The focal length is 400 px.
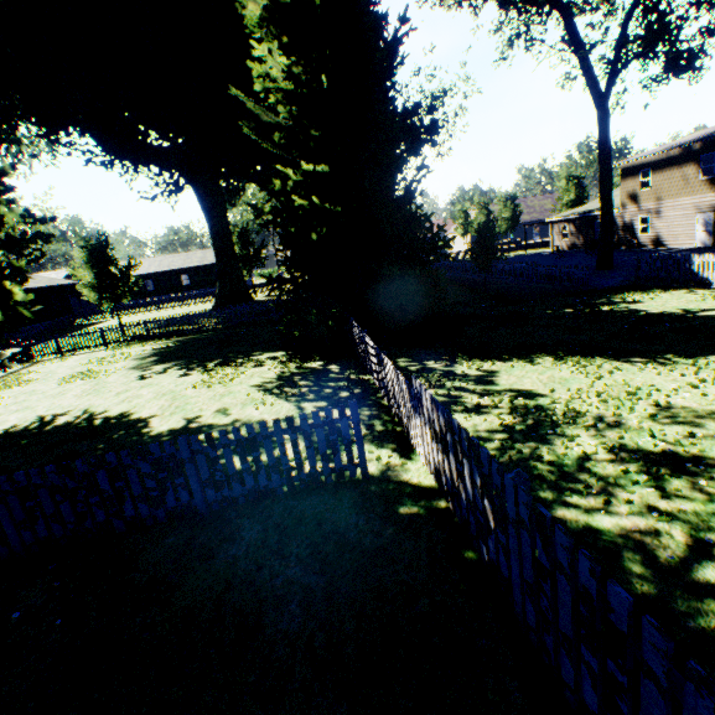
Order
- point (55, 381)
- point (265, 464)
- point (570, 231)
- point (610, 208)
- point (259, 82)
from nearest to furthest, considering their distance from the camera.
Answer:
point (265, 464)
point (259, 82)
point (55, 381)
point (610, 208)
point (570, 231)

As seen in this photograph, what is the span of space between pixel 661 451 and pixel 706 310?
963 centimetres

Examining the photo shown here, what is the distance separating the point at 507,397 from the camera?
332 inches

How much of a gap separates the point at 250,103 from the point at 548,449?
528 inches

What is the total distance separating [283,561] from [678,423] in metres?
6.51

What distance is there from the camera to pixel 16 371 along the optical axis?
21.5m

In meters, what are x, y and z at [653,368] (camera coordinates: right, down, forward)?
(6.55, 0.24, 8.55)

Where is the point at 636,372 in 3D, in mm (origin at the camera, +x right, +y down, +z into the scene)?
(6161, 325, 8559)

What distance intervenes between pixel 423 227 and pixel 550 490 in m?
25.4

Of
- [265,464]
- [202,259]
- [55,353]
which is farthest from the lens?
[202,259]

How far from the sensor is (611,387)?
8058mm

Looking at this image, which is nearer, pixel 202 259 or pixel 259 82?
pixel 259 82

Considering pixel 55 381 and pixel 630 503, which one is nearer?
pixel 630 503

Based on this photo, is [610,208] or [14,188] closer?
[14,188]

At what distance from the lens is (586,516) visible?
481 cm

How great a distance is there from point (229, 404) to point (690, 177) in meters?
34.1

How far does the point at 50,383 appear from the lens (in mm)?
17162

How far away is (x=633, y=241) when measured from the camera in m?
31.7

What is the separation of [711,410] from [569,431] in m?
2.43

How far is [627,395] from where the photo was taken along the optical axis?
757 cm

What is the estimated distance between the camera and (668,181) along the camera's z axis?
92.9 ft

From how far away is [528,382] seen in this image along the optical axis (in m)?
9.02

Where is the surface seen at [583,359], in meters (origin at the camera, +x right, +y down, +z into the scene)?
(5.62, 0.06, 9.68)
